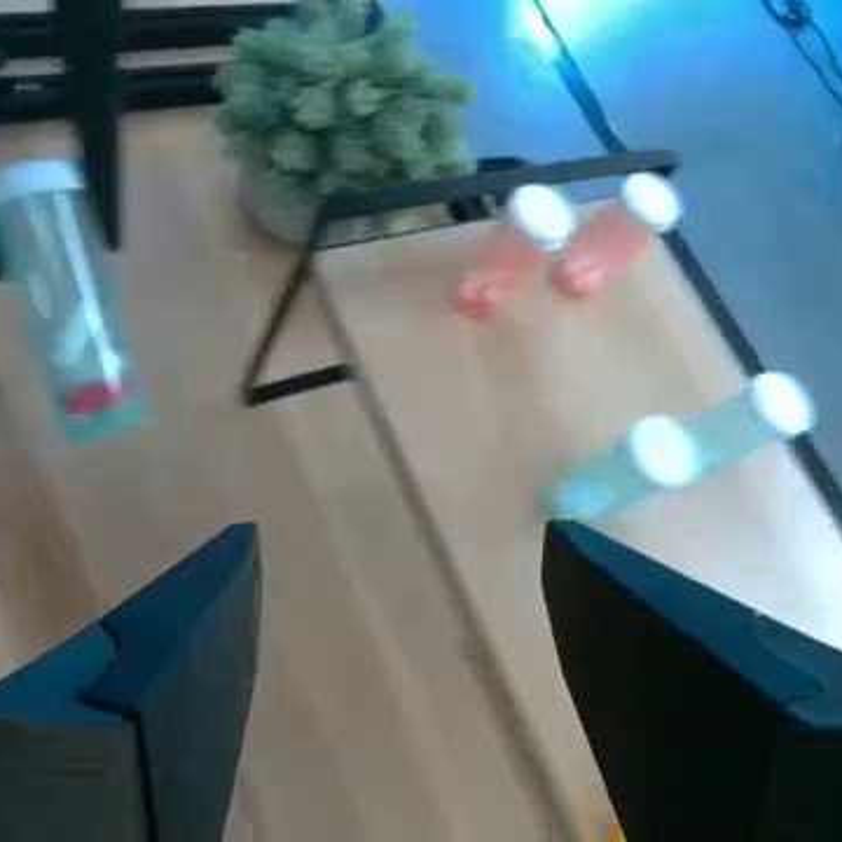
Q: Sweeping your eyes left to right across the picture, which one do you see second, the pink bottle near x=637, y=218 or the potted plant?
A: the pink bottle
Q: Suppose the pink bottle near x=637, y=218 leans over sideways onto the potted plant. Which side of the pink bottle near x=637, y=218 should be propped, right or left, camera's view?
A: left
